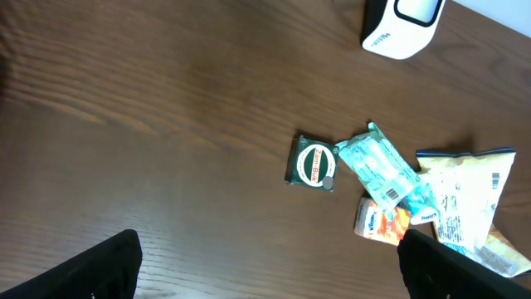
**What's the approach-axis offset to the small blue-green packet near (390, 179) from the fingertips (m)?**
The small blue-green packet near (390, 179): 0.247 metres.

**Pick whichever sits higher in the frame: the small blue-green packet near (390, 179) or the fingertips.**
In the frame, the small blue-green packet near (390, 179) appears higher than the fingertips.

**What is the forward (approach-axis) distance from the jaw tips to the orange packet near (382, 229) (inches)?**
Roughly 8.7 inches ahead of the tips.

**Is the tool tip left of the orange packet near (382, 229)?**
Yep

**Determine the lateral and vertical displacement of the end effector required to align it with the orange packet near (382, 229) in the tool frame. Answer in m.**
The gripper should go 0.164 metres right and 0.197 metres down.

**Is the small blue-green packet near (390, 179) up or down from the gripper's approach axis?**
Move down.

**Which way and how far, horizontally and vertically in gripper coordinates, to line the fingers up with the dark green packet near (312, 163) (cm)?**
Go 5.9 centimetres right and 10.1 centimetres down.

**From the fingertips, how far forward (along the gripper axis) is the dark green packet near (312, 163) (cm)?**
24.3 centimetres or so.

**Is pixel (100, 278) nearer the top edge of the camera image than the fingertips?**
Nope.

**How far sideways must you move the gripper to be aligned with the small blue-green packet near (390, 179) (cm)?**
Around 17.1 centimetres right.

